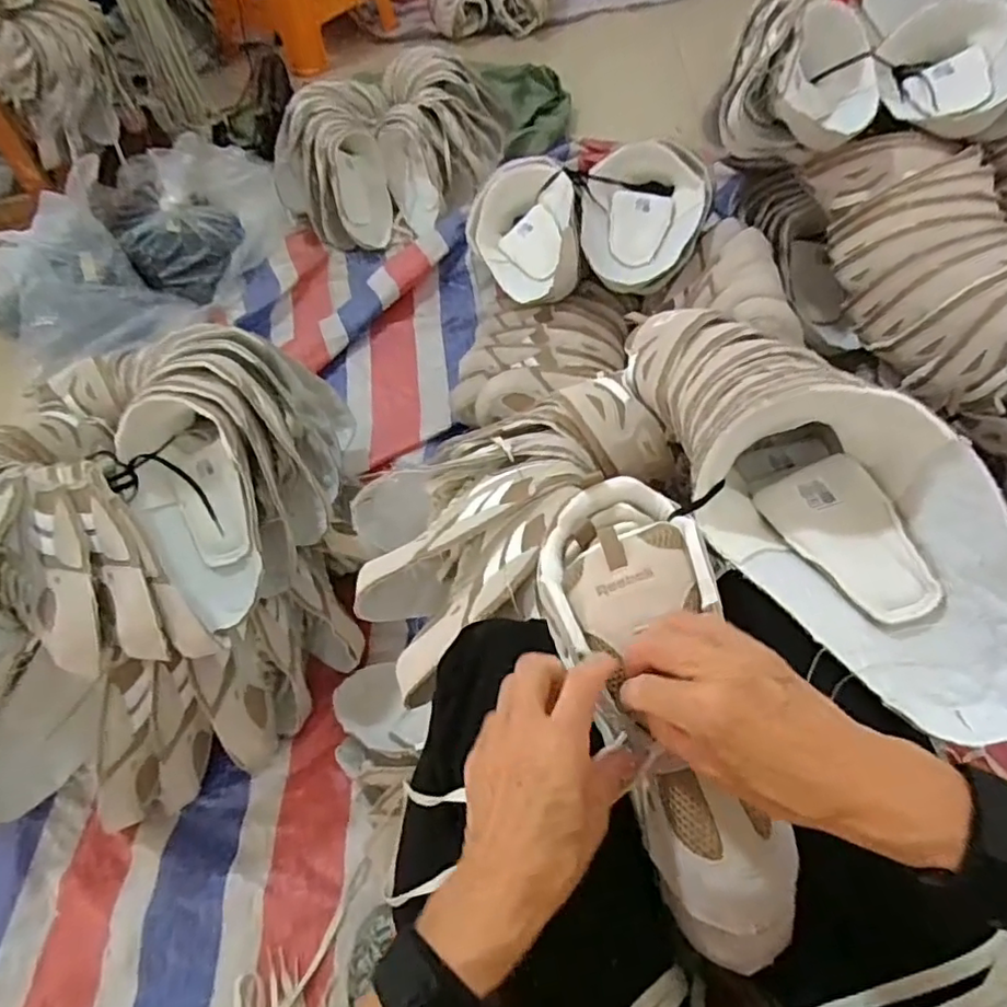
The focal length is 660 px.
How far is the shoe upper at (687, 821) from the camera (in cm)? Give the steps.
Opposite edges: (594, 484), (755, 973)
Physical size ≈ 30.4 cm
Size in the image = √((755 - 594)² + (973 - 484)²) = 515 px
Depth = focal length · physical size / size in the image = 660 · 30.4 / 515 = 39.0 cm
